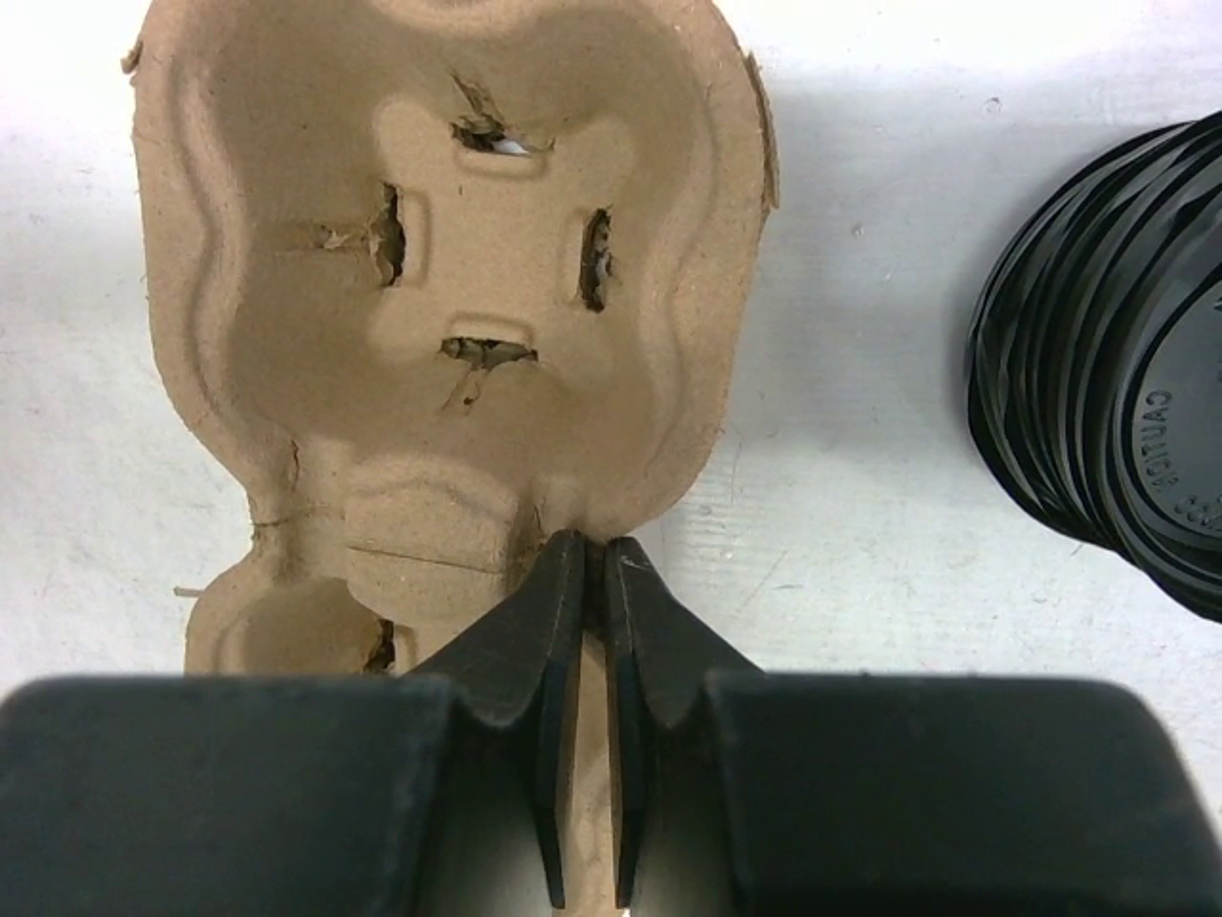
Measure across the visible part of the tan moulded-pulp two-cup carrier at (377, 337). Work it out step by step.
Real size ≈ 10.3 cm
Opposite edges: (153, 337), (736, 337)
Size in the image = 736 - 153 = 583 px
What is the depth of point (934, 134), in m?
0.172
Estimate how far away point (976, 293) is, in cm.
18.2
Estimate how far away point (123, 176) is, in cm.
19.7
